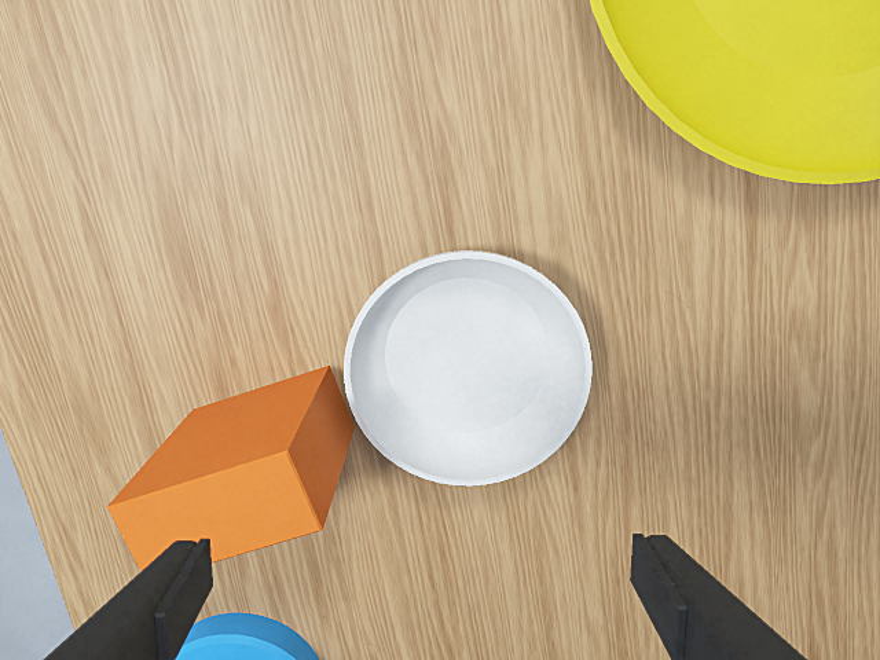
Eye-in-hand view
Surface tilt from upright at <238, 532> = 90 degrees
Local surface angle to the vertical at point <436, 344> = 90 degrees
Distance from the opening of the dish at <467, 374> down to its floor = 2.4 centimeters
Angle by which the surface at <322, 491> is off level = 90 degrees
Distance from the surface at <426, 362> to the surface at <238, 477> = 11.2 centimeters
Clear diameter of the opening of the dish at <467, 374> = 10.5 centimeters
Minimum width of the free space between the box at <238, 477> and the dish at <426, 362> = 0.9 centimeters
